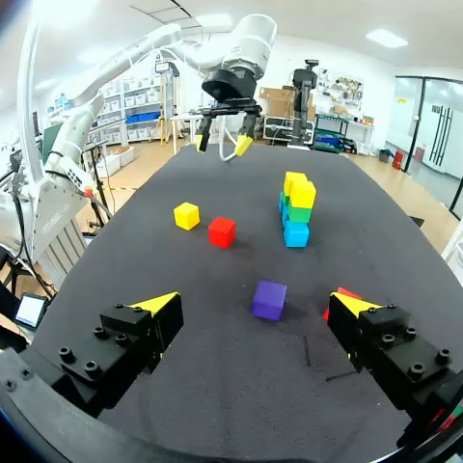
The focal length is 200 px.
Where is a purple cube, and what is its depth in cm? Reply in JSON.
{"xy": [268, 303], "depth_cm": 18.9}
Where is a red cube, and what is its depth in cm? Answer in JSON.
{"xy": [221, 231], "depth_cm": 27.5}
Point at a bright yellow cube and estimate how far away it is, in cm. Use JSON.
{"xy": [291, 176], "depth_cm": 30.7}
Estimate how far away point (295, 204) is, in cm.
28.4
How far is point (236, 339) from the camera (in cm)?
18.0
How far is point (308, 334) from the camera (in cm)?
18.8
